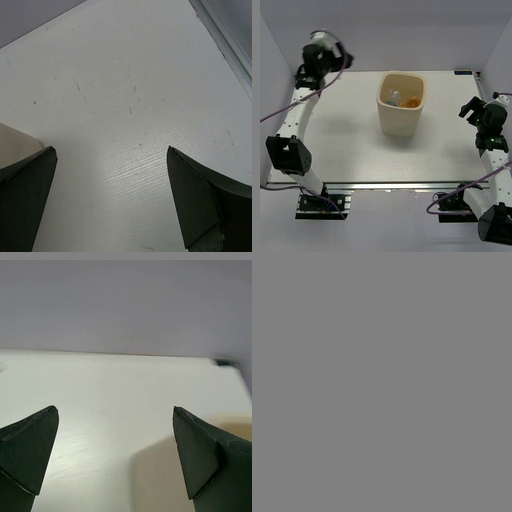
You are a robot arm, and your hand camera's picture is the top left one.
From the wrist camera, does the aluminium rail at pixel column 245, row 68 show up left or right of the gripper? right
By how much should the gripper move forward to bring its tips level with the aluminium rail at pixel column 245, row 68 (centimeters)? about 22.1 cm
